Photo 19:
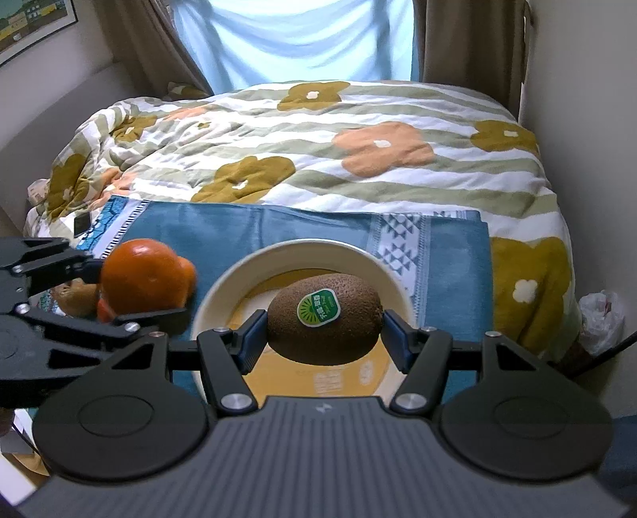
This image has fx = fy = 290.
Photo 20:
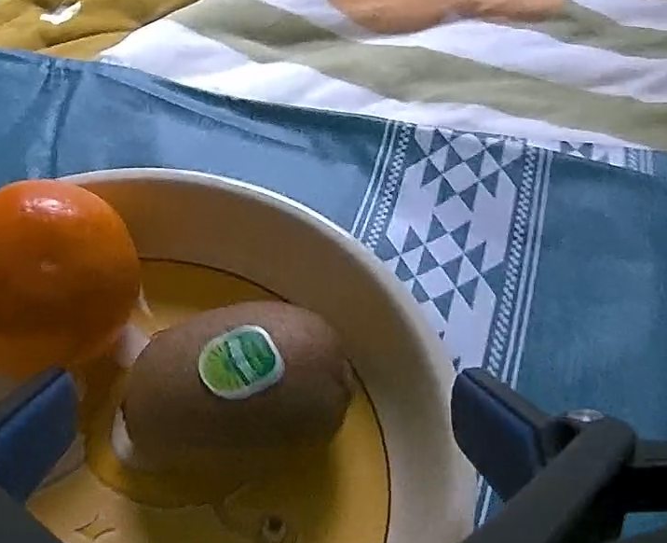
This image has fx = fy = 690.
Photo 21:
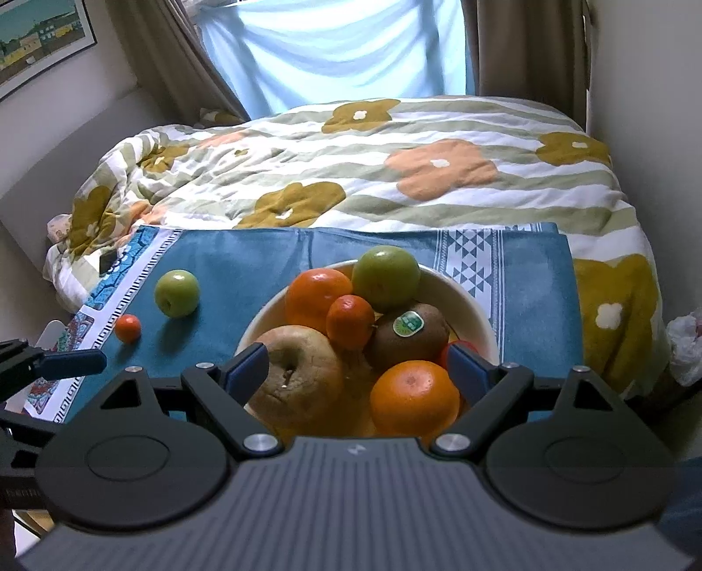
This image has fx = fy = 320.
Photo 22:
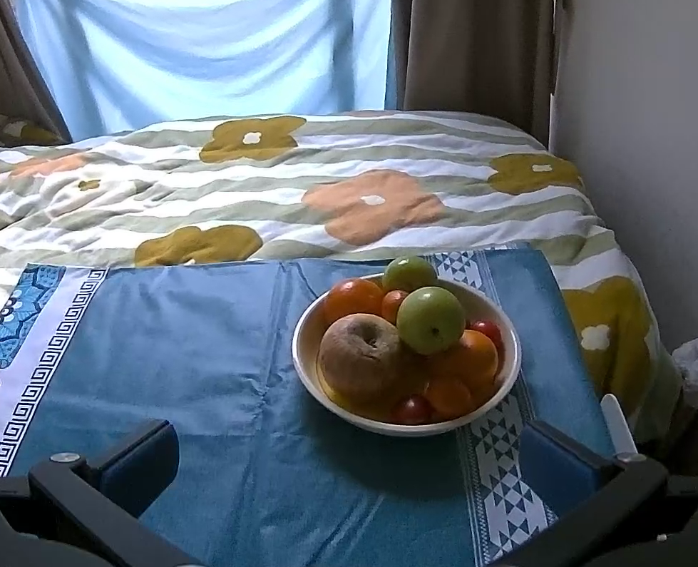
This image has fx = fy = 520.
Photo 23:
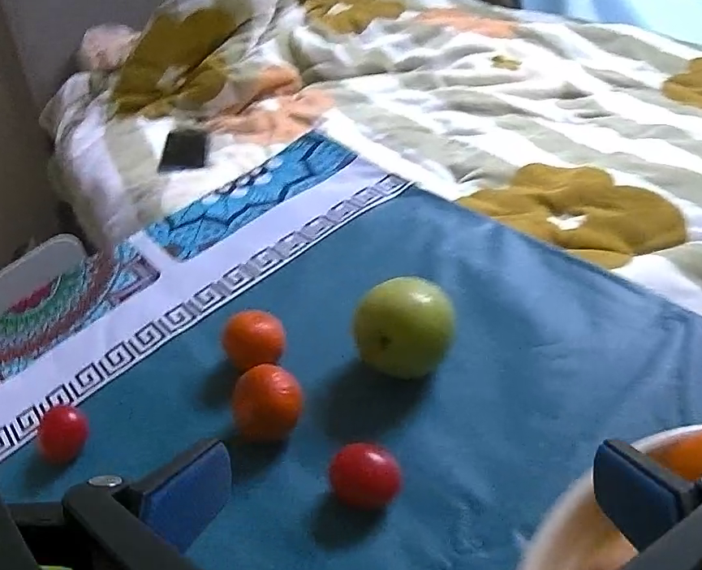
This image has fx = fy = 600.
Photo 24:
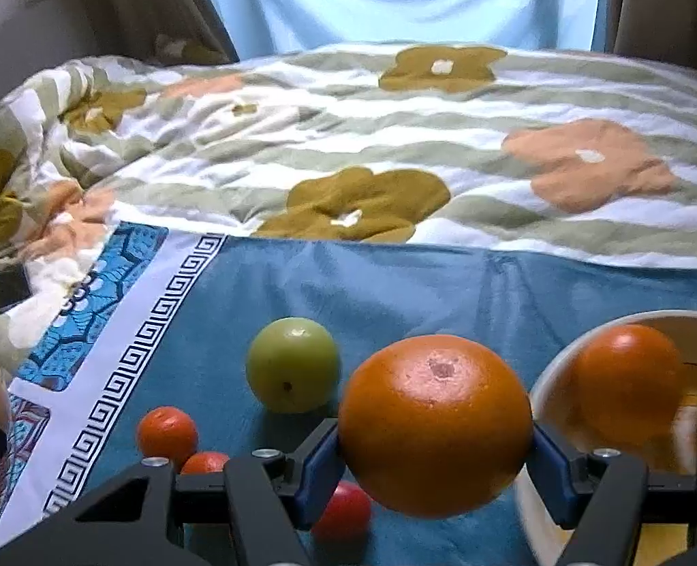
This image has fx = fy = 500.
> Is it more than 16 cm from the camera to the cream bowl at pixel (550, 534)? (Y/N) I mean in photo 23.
Y
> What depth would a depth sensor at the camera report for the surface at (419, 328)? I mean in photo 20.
It's 19.7 cm away.
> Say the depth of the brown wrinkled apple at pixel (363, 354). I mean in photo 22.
Around 40.4 cm.
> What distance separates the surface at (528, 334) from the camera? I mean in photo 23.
It's roughly 34.1 cm from the lens.
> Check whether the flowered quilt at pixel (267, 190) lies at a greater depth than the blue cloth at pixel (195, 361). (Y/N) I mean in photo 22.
Y
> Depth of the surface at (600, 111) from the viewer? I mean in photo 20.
Roughly 56.8 cm.
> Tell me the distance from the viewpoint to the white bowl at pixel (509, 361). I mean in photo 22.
44.0 cm.
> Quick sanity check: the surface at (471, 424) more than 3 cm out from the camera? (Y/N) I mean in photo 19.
Y
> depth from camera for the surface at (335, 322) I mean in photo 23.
The surface at (335, 322) sits about 37.2 cm away.
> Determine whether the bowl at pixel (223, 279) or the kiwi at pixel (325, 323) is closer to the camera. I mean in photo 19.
Closer: the kiwi
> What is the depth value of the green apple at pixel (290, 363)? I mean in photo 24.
Around 26.7 cm.
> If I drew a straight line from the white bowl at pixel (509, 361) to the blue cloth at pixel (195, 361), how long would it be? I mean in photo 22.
approx 28.9 cm
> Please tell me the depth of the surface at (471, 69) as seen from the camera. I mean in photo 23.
Looks like 106.6 cm.
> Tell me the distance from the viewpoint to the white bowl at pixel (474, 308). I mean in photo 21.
23.5 cm.
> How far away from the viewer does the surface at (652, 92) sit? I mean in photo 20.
Close to 57.8 cm.
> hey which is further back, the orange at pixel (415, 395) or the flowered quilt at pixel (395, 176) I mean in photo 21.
The flowered quilt is deeper.
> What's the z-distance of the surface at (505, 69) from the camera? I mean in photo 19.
95.9 cm.
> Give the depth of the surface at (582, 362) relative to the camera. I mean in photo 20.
The depth is 22.3 cm.
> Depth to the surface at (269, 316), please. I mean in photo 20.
Depth: 18.9 cm.
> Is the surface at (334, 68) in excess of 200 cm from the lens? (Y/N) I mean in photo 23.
N
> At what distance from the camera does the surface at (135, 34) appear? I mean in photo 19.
The camera is 115.3 cm from the surface at (135, 34).
